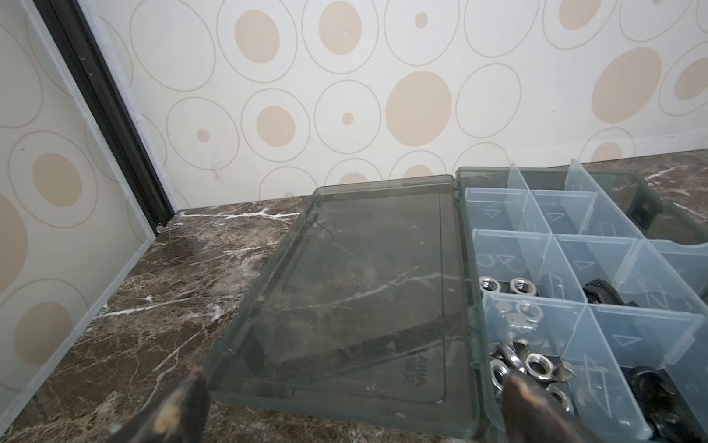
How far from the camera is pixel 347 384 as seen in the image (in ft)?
0.731

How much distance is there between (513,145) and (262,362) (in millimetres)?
492

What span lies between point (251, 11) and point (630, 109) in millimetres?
611

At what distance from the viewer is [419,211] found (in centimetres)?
40.1

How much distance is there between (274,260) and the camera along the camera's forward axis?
33.8cm

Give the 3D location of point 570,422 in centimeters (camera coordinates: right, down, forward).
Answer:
(5.1, 4.4, 7.0)

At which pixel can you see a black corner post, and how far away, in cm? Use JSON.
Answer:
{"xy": [88, 88], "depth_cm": 37.7}

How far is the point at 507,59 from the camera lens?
437 mm

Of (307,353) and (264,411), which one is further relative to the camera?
(307,353)

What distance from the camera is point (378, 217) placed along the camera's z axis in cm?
40.0

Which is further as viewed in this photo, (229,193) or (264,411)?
(229,193)

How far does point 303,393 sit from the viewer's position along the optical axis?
22.1 centimetres

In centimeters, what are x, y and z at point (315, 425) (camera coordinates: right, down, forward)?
(-2.7, 13.1, 20.4)

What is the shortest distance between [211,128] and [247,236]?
7.06 inches

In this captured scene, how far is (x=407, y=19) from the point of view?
40.1 centimetres

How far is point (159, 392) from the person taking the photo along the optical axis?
0.232 meters

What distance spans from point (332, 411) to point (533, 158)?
0.507 metres

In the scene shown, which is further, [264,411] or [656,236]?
[656,236]
